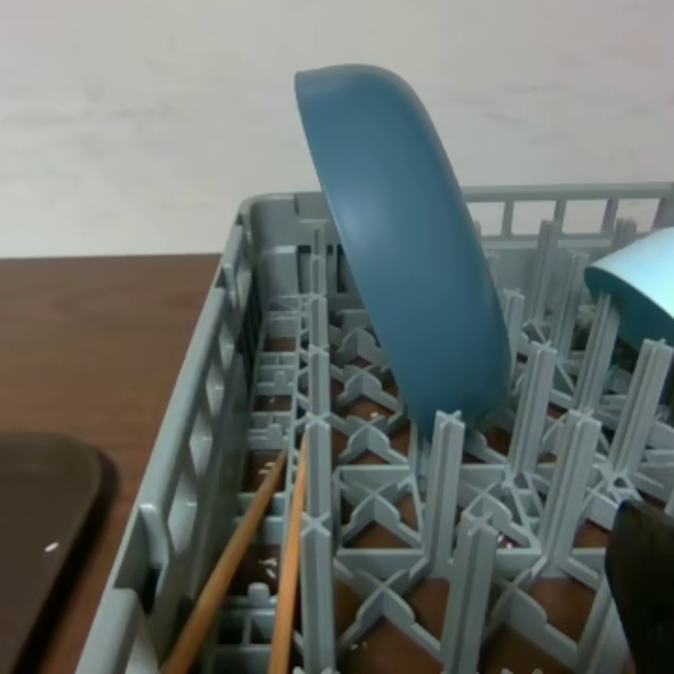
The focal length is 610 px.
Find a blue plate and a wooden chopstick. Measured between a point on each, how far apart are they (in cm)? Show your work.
Blue plate: at (390, 186), depth ≈ 22.7 cm
Wooden chopstick: at (287, 596), depth ≈ 25.1 cm
Offset across the image ≈ 16.8 cm
Depth offset = 25.1 − 22.7 = 2.4 cm
Total distance = √(offset across the image² + depth offset²) = √(16.8² + 2.4²) = 17.0 cm
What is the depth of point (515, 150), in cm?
53.4
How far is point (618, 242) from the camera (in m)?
0.430
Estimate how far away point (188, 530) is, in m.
0.223
